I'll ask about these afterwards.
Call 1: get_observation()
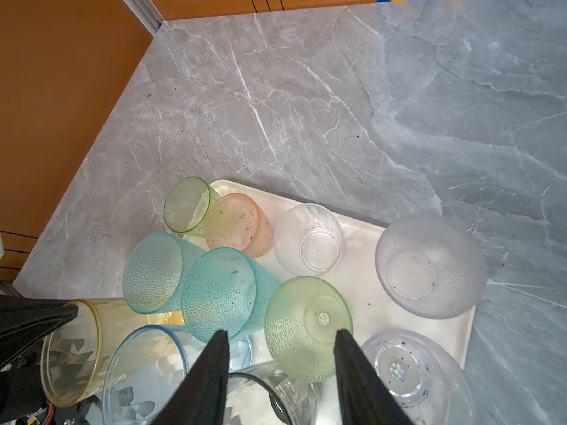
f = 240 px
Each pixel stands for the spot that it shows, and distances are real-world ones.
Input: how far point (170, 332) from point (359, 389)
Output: 0.181 meters.
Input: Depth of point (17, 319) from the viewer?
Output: 0.204 meters.
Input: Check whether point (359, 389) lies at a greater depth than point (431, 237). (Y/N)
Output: N.
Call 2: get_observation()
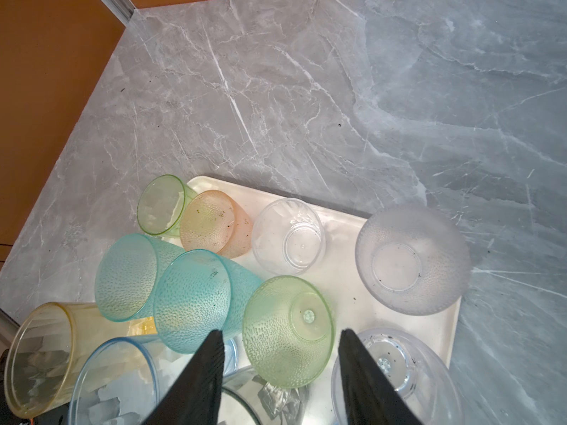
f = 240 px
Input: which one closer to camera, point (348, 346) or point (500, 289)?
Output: Point (348, 346).
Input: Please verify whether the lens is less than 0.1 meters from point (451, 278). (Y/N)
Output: N.
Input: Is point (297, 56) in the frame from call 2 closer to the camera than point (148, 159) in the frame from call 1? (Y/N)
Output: Y.
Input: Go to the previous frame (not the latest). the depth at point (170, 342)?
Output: 0.207 meters.
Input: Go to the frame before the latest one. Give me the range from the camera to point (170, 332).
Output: 0.200 meters.
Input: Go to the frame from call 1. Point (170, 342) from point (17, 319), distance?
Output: 0.128 meters.
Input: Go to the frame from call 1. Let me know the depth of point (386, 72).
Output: 0.371 meters.
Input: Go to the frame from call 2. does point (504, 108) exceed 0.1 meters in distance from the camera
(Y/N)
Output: Y.
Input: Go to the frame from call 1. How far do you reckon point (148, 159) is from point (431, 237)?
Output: 0.513 meters.
